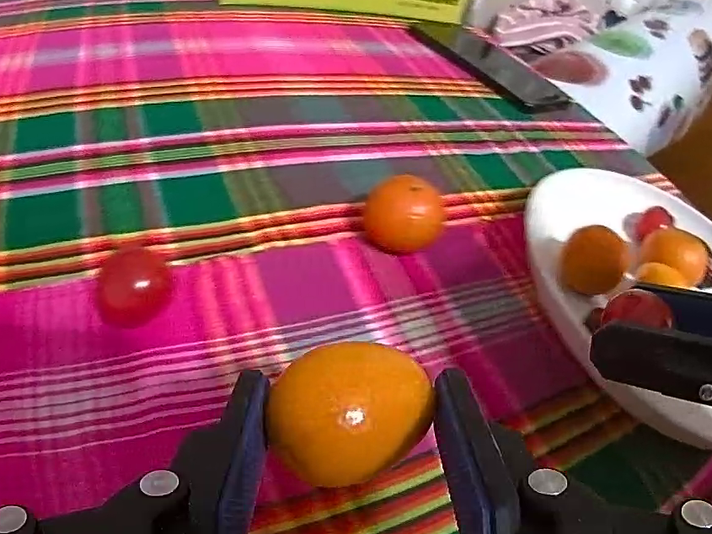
Q: If a robot told to pick up whichever of the tangerine at <403, 213> or the small tomato at <133, 285> is on the left grabbed the wrong one, which did it grab?
A: the tangerine
Q: Pushing it toward the image centre, which direction does the small tomato at <133, 285> go: left or right?
A: right
